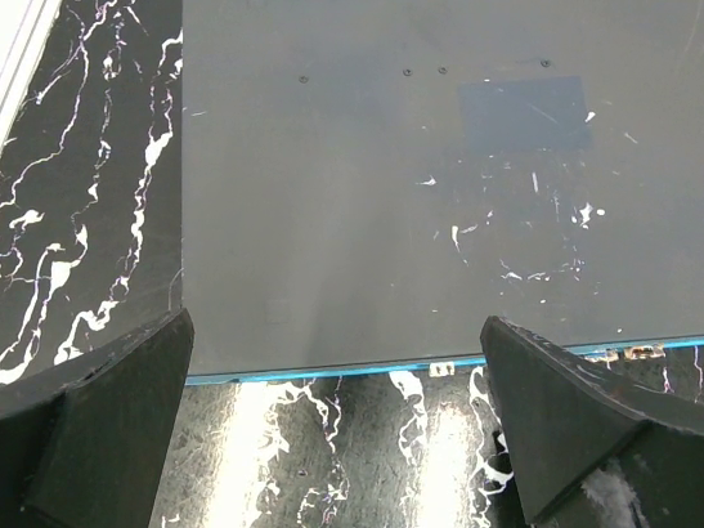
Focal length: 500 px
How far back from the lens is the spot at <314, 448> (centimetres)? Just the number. 31
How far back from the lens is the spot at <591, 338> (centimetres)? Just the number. 29
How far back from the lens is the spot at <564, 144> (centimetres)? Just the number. 32
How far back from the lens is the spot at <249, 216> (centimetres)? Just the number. 30
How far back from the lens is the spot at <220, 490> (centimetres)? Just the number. 31
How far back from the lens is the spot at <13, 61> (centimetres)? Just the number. 38
